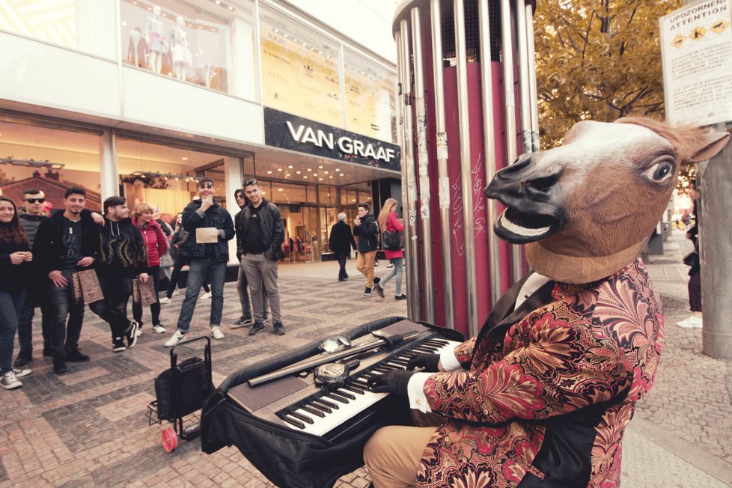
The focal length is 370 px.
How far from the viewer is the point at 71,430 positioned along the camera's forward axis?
2.83m

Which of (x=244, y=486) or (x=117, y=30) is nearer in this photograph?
(x=244, y=486)

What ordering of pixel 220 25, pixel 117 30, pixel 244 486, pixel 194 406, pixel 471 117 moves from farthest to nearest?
pixel 220 25 → pixel 117 30 → pixel 471 117 → pixel 194 406 → pixel 244 486

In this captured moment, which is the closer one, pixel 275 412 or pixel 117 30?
pixel 275 412

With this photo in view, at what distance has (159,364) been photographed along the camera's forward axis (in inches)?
166

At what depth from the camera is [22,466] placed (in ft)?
7.91

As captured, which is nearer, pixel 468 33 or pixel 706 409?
pixel 706 409

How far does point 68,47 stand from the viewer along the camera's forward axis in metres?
7.95

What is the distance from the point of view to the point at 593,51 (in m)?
5.88

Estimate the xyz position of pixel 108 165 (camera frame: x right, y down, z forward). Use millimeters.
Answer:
(-6386, -1937, 9242)

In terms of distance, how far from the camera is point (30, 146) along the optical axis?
27.2 feet

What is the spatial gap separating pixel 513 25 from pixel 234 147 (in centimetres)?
966

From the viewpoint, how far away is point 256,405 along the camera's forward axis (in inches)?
50.1

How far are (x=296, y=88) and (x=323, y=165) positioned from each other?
3.07 m

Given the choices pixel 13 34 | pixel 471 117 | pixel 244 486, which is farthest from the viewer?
pixel 13 34

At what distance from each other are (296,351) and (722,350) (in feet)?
14.1

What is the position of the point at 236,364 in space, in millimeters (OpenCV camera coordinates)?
(-1399, 1302, 4043)

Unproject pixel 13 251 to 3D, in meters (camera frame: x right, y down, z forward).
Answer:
(-3.52, 0.08, 3.72)

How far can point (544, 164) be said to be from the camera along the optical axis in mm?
1028

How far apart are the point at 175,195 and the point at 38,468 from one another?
998cm

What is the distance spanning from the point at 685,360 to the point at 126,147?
11.7 metres

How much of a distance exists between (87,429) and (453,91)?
402 cm

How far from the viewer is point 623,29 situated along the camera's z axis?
5844 mm
